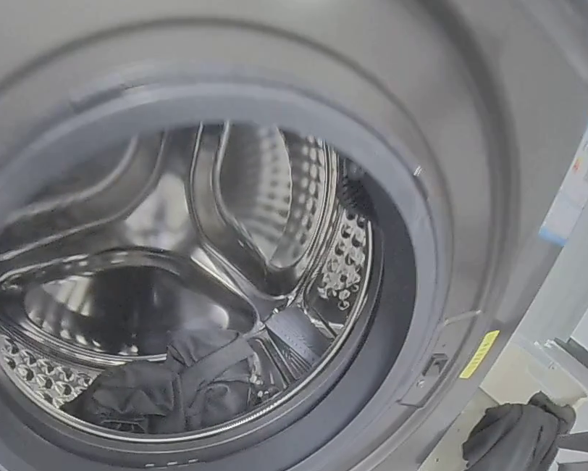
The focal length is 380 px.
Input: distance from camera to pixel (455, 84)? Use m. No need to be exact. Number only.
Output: 0.20
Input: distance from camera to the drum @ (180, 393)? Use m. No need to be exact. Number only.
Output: 0.41
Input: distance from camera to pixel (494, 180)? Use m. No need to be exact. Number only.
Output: 0.24
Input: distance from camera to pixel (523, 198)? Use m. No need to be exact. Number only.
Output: 0.26
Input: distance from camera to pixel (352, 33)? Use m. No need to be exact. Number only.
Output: 0.17
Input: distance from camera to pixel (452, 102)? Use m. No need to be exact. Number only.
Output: 0.20
